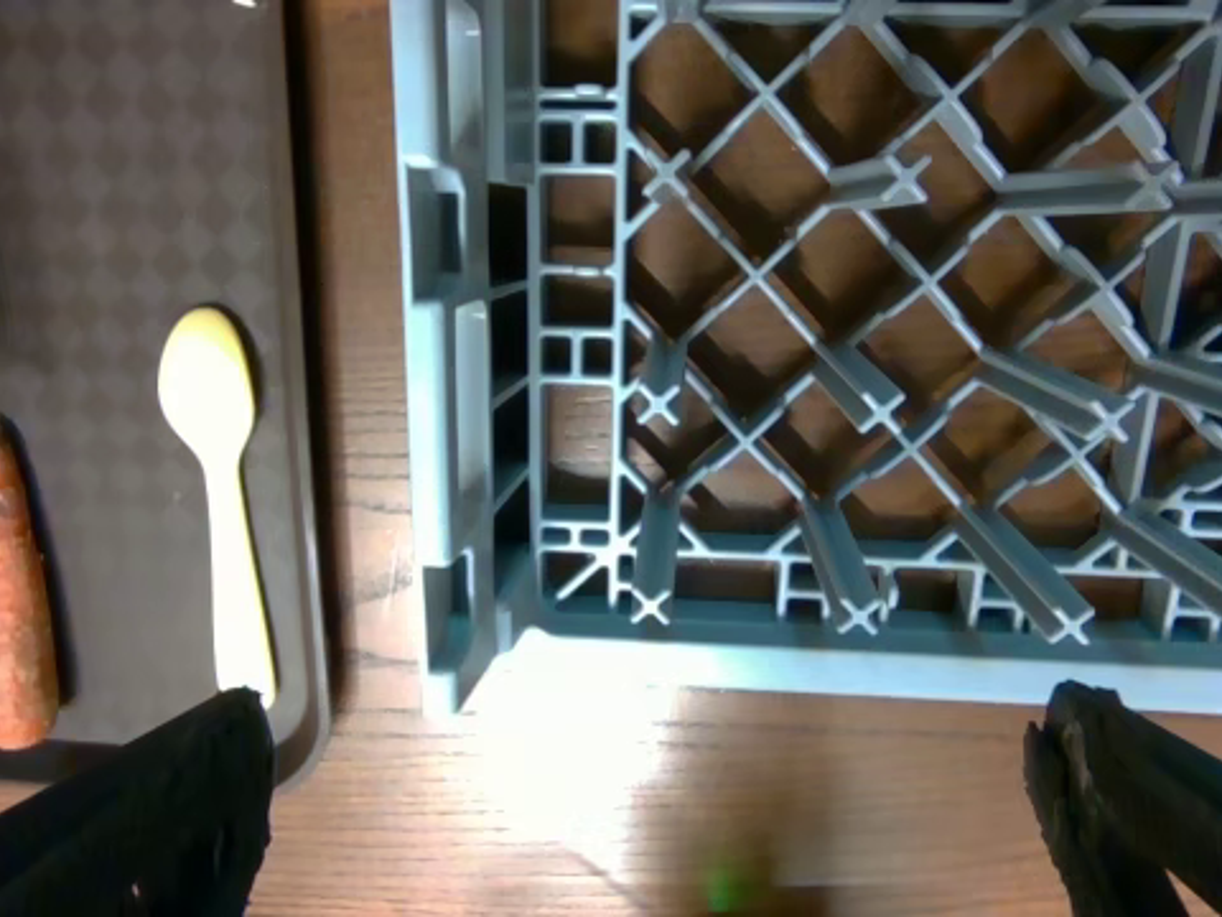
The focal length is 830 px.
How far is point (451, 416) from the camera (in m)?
0.20
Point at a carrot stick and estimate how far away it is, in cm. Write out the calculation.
Location: (16, 661)
Endpoints: (1, 421), (19, 746)
Size in the image = √((19 - 1)² + (746 - 421)²) = 325 px
True size ≈ 12.6 cm
Distance = focal length · true size / size in the image = 830 · 12.6 / 325 = 32.2 cm
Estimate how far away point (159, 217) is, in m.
0.28
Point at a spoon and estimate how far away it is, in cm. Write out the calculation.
Location: (207, 403)
Endpoints: (189, 312), (267, 704)
Size in the image = √((267 - 189)² + (704 - 312)²) = 400 px
True size ≈ 15.4 cm
Distance = focal length · true size / size in the image = 830 · 15.4 / 400 = 32.0 cm
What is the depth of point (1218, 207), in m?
0.23
